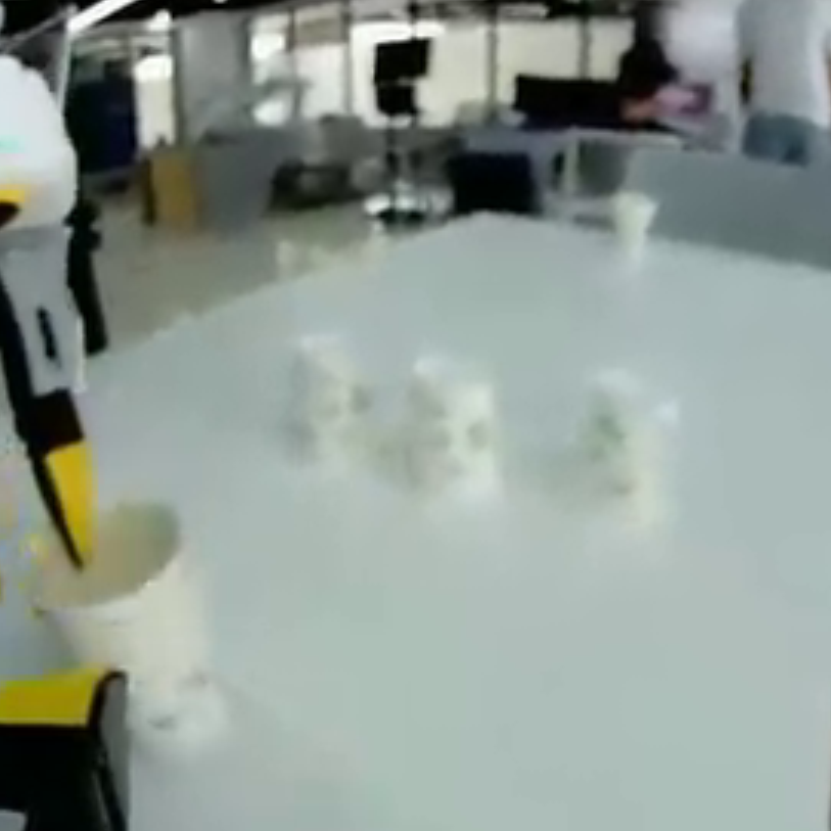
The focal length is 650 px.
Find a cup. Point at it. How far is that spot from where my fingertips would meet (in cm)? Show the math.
Where the fingertips would meet: pixel (529, 663), depth ≈ 12.8 cm
Cup: pixel (452, 403), depth ≈ 38.9 cm
Ahead = object depth - fingertip depth = 38.9 - 12.8 = 26.1 cm
Right of the fingertips ≈ -2.5 cm
Down from the fingertips ≈ -5.2 cm
Distance = sqrt(ahead^2 + right^2 + down^2) = sqrt(26.1^2 + (-2.5)^2 + (-5.2)^2) = 26.7 cm
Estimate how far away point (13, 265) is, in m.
0.195
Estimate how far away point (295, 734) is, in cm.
25.0
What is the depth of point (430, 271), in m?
0.920
